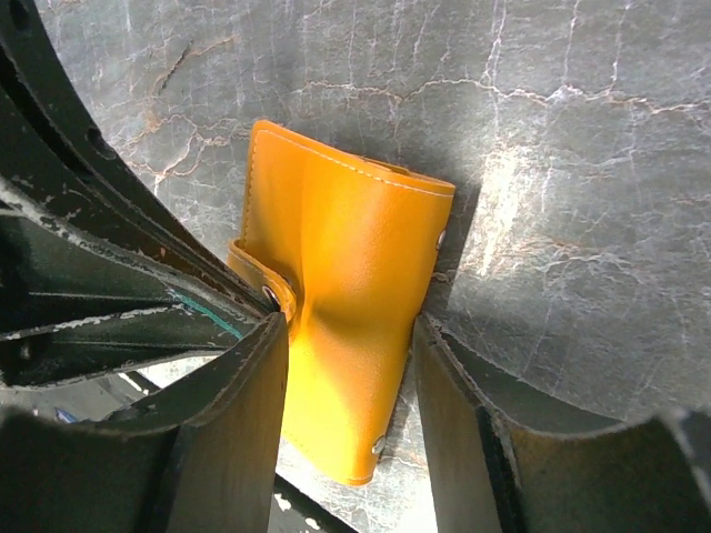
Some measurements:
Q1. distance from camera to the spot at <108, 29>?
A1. The camera is 9.6 inches from the spot at <108, 29>.

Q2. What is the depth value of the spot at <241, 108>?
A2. 7.5 inches from the camera.

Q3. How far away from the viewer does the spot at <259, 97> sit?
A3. 7.3 inches or so.

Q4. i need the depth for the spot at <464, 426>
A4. 3.1 inches from the camera.

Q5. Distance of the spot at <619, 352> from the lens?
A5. Approximately 4.7 inches.

